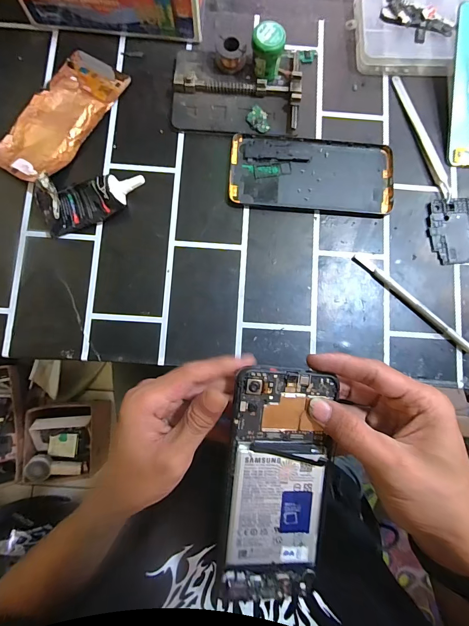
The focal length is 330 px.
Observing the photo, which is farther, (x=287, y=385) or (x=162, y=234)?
(x=162, y=234)

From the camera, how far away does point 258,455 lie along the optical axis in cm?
22.3

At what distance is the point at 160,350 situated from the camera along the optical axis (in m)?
0.306

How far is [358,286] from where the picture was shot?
0.320 meters

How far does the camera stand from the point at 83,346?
30.3 cm

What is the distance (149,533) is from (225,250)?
0.883ft

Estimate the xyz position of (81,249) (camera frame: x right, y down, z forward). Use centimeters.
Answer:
(-14.6, -6.1, 31.5)

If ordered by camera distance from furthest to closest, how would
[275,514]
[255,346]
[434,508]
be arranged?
1. [255,346]
2. [275,514]
3. [434,508]

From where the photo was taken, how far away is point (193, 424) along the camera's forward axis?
8.53 inches

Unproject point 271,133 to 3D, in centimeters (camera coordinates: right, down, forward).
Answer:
(3.7, -18.2, 33.4)

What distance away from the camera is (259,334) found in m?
0.312

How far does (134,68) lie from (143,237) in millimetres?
185

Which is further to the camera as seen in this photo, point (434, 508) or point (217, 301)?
point (217, 301)

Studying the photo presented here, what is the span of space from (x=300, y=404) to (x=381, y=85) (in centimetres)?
34.9

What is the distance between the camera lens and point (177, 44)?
35.1 cm

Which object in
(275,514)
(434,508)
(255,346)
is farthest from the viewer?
(255,346)

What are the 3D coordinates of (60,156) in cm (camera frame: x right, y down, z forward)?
(-17.2, -15.5, 32.6)

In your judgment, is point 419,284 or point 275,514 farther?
point 419,284

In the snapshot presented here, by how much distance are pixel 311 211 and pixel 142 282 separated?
7.11 inches

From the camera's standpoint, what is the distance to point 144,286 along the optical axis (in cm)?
31.1

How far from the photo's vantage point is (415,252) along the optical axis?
0.328 metres

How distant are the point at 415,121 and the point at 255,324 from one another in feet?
0.882

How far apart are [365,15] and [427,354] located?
35.3 cm
